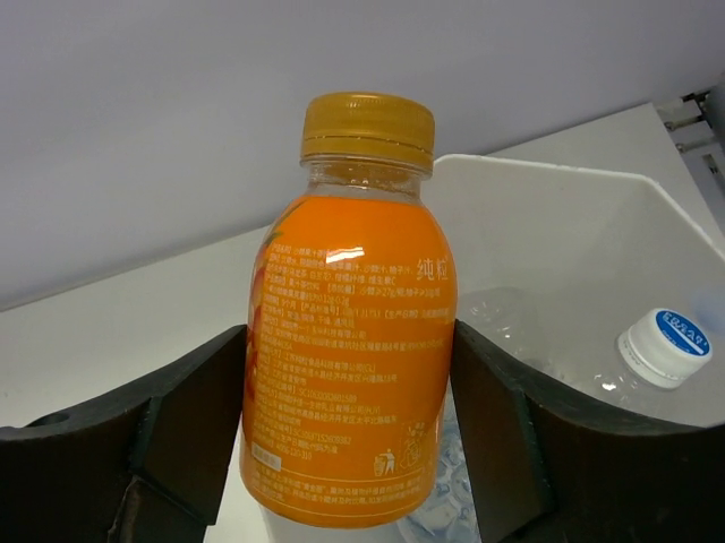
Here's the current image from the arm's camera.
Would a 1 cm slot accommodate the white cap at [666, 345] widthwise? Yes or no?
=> No
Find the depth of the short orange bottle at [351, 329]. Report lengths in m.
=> 0.109 m
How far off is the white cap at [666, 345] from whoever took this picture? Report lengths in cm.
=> 19.1 cm
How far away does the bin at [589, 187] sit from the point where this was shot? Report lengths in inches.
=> 7.9 in
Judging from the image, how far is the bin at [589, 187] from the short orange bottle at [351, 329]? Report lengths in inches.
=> 5.8 in
